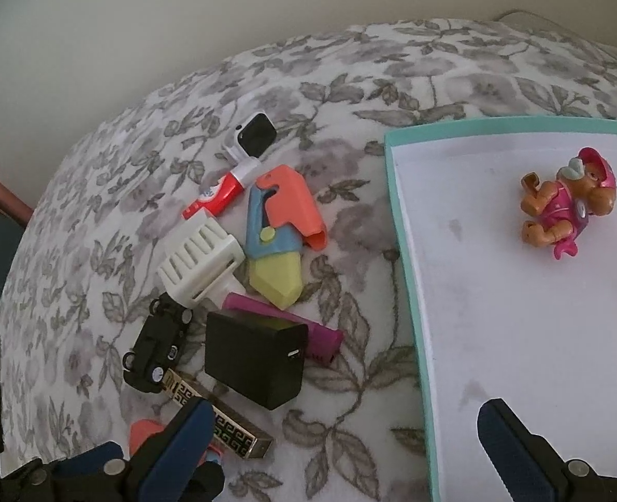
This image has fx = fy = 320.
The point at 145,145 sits 40.2 centimeters from the camera.
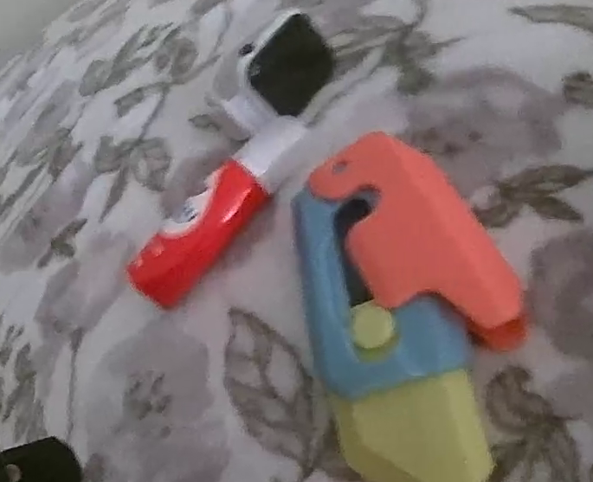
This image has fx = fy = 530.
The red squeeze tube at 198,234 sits 17.0 centimeters from the camera.
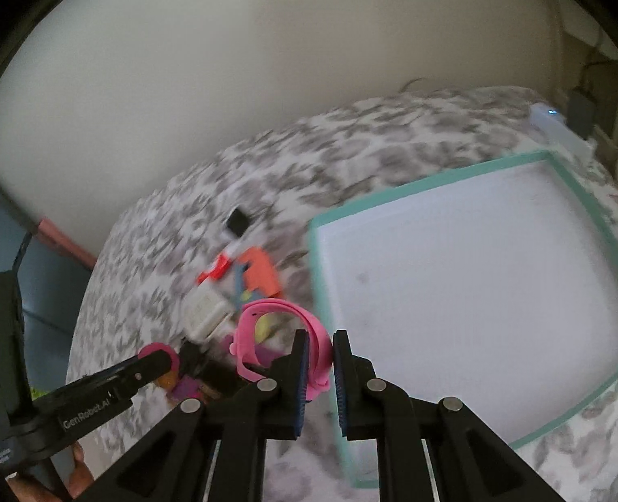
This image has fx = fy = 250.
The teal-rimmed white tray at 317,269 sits 21.2 centimeters from the camera.
